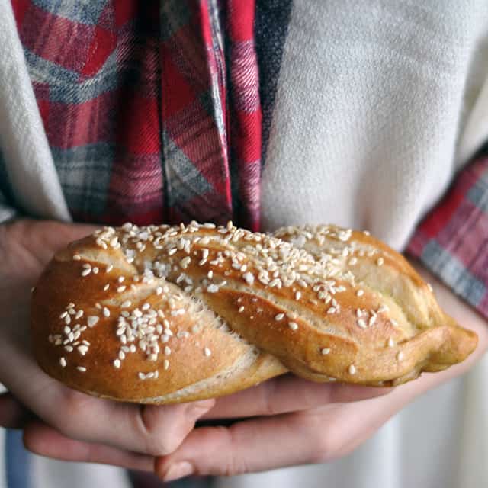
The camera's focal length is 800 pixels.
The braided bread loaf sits 0.294 m from the camera.
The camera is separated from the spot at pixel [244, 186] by 0.329 m.
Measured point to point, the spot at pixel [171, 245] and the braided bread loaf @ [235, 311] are 0.037 m apart.
